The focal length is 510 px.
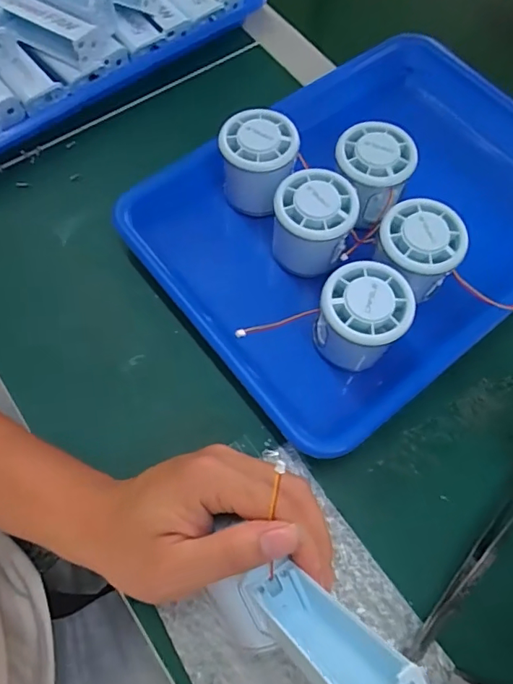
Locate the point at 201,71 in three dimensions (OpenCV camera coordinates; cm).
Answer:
(-5.2, -25.7, 48.6)

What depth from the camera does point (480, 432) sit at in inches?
13.72

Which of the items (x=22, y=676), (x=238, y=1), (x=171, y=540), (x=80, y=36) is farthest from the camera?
(x=238, y=1)

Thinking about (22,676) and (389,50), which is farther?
(389,50)

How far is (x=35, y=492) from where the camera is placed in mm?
269

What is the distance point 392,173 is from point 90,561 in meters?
0.310

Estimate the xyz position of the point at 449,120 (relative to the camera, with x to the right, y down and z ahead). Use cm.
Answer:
(18.6, -21.4, 49.3)

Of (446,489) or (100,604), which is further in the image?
(100,604)

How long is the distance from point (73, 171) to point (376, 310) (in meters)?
0.287

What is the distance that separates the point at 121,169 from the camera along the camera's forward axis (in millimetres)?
453

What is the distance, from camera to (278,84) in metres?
0.521

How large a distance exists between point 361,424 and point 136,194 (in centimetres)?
23.9

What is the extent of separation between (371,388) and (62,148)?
329mm

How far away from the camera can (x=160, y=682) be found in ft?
1.332

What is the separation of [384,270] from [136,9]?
33.5cm

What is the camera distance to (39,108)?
0.434 meters

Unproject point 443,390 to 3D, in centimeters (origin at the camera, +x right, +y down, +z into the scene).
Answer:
(13.1, 3.4, 36.0)

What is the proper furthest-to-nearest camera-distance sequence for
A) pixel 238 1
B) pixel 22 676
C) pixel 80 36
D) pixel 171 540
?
pixel 238 1 > pixel 80 36 > pixel 22 676 > pixel 171 540

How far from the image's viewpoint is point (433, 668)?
28.9cm

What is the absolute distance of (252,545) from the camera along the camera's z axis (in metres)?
0.234

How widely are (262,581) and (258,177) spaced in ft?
0.877

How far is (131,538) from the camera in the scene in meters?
0.251

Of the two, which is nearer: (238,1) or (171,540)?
(171,540)
